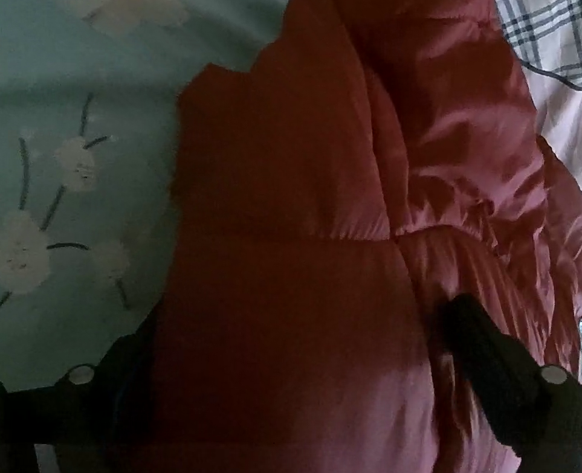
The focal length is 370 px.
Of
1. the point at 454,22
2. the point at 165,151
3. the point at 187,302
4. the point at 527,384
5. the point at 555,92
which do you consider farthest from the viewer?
the point at 555,92

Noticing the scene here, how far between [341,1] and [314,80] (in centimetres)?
4.6

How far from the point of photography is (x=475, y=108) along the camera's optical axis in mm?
127

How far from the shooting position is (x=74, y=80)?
0.425 ft

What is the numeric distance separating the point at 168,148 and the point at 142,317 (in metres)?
0.08

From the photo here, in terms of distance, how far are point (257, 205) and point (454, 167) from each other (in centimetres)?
7.7

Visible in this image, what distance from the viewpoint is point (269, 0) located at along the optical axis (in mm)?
197

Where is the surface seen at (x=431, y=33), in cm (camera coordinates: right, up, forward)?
(5.2, 7.5, 11.7)

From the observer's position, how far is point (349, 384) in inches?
3.30

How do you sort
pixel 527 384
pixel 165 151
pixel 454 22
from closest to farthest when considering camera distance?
pixel 527 384 → pixel 454 22 → pixel 165 151

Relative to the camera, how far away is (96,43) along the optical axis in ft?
0.44

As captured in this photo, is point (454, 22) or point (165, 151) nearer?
point (454, 22)

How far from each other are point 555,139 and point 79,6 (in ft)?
1.54

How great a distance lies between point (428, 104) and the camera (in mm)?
120

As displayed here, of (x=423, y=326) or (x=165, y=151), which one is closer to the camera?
(x=423, y=326)

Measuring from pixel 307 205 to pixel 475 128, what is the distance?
8.2 centimetres

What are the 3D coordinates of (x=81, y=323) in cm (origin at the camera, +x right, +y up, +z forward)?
(-7.8, -3.4, 12.1)

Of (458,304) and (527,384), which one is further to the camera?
(458,304)

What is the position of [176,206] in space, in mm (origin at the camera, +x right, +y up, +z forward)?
(-51, 13, 160)

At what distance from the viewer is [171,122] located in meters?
0.17

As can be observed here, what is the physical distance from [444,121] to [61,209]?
147mm

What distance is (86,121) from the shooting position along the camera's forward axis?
134mm

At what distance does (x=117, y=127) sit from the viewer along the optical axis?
0.14 m
